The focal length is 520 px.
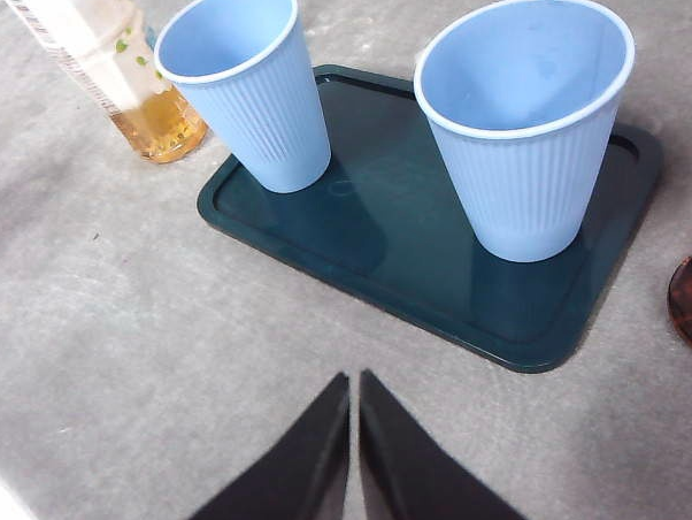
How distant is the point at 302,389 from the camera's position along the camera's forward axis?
280mm

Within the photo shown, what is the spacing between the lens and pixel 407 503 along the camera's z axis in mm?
71

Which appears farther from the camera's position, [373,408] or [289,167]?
[289,167]

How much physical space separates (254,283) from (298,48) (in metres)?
0.140

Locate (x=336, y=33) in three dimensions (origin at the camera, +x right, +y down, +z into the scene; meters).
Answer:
(-0.008, -0.193, 0.445)

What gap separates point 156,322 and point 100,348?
0.040 metres

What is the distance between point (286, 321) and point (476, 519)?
0.244m

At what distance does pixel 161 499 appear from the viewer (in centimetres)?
27.0

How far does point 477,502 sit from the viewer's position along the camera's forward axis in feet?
0.233

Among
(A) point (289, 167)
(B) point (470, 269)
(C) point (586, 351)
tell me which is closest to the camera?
(C) point (586, 351)

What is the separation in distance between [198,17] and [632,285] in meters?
0.281

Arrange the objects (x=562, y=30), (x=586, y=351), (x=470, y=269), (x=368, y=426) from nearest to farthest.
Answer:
1. (x=368, y=426)
2. (x=562, y=30)
3. (x=586, y=351)
4. (x=470, y=269)

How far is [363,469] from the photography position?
0.113 meters

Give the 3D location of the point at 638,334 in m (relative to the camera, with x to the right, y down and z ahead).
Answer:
(0.139, 0.035, 0.245)

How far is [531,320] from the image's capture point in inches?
10.21

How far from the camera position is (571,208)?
239 millimetres

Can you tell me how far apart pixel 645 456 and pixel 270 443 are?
0.174m

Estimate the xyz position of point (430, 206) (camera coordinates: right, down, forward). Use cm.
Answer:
(5.2, -3.3, 31.5)

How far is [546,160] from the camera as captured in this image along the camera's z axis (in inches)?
7.90

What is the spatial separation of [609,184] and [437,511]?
0.267 meters

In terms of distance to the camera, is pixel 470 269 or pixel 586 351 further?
pixel 470 269

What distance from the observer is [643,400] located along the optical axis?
9.03 inches

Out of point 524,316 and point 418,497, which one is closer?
point 418,497
